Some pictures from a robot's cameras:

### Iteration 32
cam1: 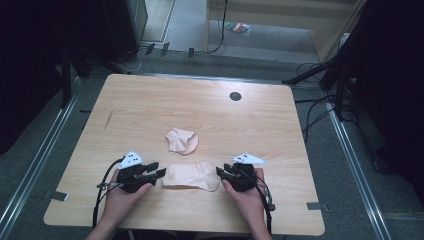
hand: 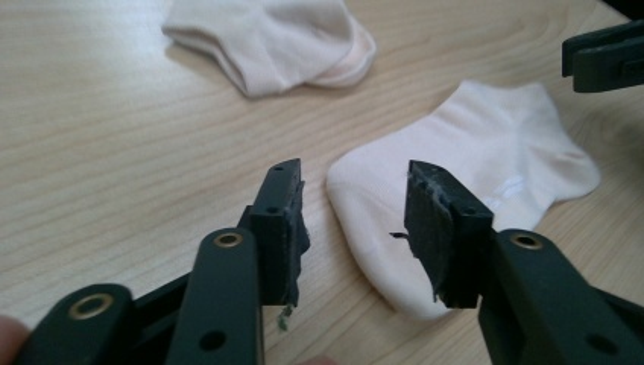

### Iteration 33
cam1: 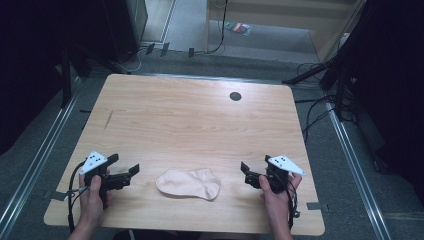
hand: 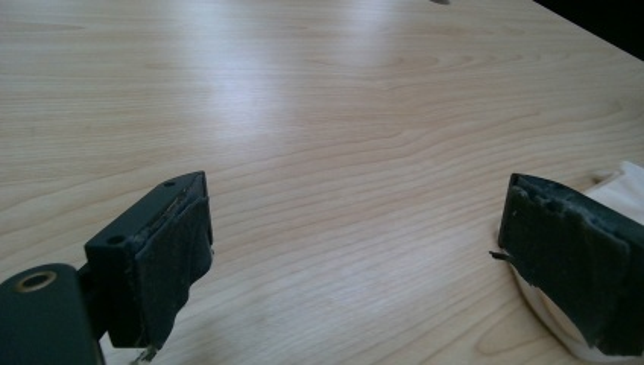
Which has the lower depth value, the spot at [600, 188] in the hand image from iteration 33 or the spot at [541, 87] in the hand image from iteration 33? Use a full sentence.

Of the spot at [600, 188] in the hand image from iteration 33 and the spot at [541, 87] in the hand image from iteration 33, the one in front from the camera's view is the spot at [600, 188] in the hand image from iteration 33.

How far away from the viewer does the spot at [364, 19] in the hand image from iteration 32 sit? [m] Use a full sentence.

Measured from the camera, the spot at [364, 19] in the hand image from iteration 32 is 0.236 m away.

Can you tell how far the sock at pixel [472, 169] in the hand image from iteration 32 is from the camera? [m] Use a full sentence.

The estimated depth of the sock at pixel [472, 169] in the hand image from iteration 32 from the camera is 0.173 m.

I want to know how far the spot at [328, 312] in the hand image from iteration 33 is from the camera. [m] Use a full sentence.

The range from the camera to the spot at [328, 312] in the hand image from iteration 33 is 0.133 m.

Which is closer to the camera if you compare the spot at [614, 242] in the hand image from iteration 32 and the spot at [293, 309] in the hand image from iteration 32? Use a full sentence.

Depth-wise, of the spot at [614, 242] in the hand image from iteration 32 and the spot at [293, 309] in the hand image from iteration 32, the nearer is the spot at [293, 309] in the hand image from iteration 32.

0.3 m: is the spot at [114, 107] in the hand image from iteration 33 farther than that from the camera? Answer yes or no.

No

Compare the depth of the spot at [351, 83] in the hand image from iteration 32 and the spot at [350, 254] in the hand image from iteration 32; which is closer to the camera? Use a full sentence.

Comparing how far the spot at [351, 83] in the hand image from iteration 32 and the spot at [350, 254] in the hand image from iteration 32 are from the camera, the nearer is the spot at [350, 254] in the hand image from iteration 32.

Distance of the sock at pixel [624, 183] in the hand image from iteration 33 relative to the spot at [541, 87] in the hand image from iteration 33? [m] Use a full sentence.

A string stretched from the spot at [541, 87] in the hand image from iteration 33 to the sock at pixel [624, 183] in the hand image from iteration 33 would measure 0.162 m.

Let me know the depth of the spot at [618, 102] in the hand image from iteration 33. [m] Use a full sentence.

The distance from the camera to the spot at [618, 102] in the hand image from iteration 33 comes out to 0.349 m.

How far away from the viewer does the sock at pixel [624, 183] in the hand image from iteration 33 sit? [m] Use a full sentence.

The range from the camera to the sock at pixel [624, 183] in the hand image from iteration 33 is 0.208 m.

